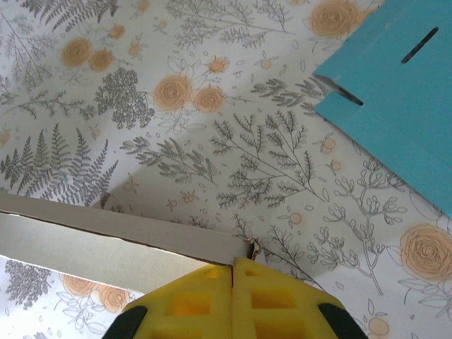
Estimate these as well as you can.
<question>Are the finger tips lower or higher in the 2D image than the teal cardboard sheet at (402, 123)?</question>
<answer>lower</answer>
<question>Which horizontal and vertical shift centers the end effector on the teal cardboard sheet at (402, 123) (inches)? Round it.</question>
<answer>right: 5 in and up: 1 in</answer>
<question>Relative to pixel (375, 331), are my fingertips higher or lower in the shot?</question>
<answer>higher</answer>
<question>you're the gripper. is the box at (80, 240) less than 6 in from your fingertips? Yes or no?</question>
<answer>yes</answer>
